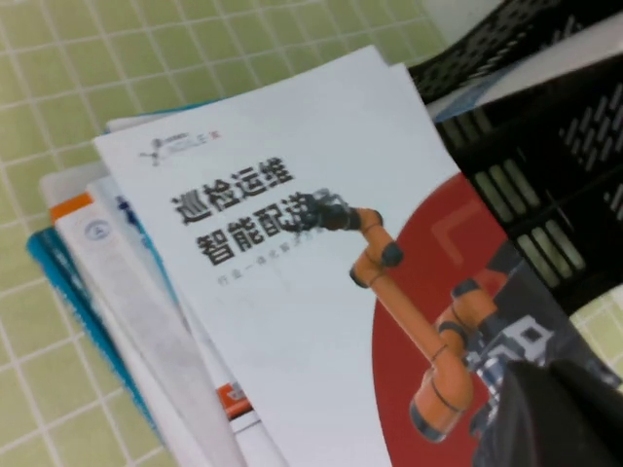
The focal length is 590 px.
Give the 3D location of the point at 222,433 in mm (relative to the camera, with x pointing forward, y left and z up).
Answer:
(289, 40, -94)

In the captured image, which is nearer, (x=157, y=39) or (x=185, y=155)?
(x=185, y=155)

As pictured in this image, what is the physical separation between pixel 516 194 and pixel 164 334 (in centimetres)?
45.9

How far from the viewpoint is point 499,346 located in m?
0.36

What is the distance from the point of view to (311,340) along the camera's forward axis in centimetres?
31.9

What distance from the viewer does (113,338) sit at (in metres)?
0.33

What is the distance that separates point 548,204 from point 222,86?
37.3cm

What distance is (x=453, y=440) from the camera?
0.32 meters

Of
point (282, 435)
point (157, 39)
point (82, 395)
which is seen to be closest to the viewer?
point (282, 435)

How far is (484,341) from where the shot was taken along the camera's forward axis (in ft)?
1.17

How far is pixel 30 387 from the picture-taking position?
0.38 meters

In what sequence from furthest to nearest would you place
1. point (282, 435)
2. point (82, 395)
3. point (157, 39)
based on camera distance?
1. point (157, 39)
2. point (82, 395)
3. point (282, 435)

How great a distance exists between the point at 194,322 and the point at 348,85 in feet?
0.66

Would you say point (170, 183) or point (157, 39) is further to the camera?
point (157, 39)

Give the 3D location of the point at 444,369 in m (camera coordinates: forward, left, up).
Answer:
(0.340, -0.081, -0.074)

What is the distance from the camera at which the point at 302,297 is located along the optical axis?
328 millimetres

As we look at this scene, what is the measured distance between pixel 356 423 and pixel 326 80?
226 millimetres

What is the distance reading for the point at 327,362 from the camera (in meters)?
0.32

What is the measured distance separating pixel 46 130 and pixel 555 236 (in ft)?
1.65

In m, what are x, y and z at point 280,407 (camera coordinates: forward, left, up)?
(0.297, 0.012, -0.084)

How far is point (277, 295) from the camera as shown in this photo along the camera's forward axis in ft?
1.06

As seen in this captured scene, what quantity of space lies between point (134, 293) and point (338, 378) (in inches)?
4.65

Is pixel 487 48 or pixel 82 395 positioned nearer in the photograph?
pixel 82 395
